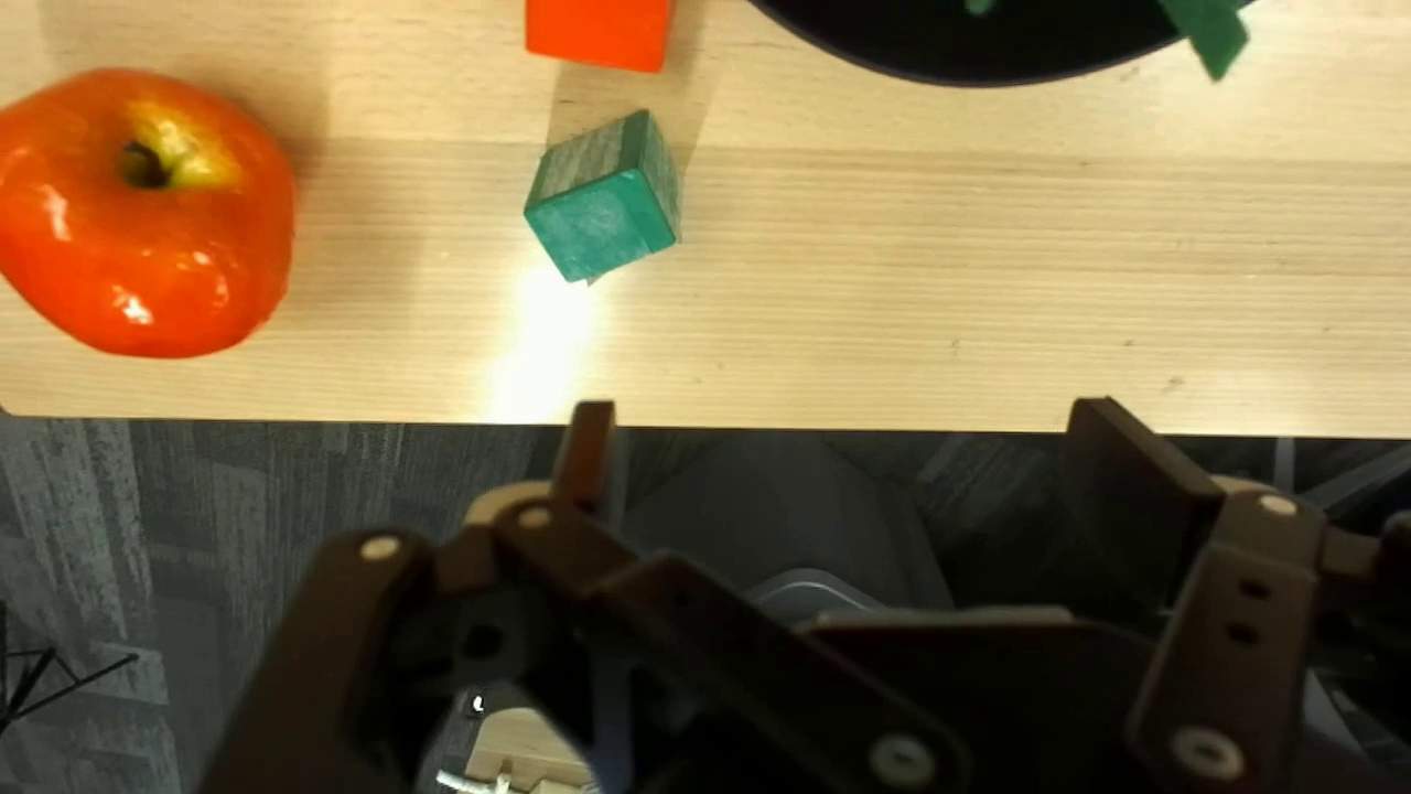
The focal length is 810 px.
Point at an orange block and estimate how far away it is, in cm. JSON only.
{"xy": [614, 40], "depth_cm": 21.6}
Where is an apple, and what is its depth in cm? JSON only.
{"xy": [144, 172], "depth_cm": 21.0}
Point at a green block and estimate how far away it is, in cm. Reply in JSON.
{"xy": [600, 207], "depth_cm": 22.4}
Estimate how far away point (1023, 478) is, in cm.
158.6
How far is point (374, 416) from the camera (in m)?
0.335
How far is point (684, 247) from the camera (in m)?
0.282
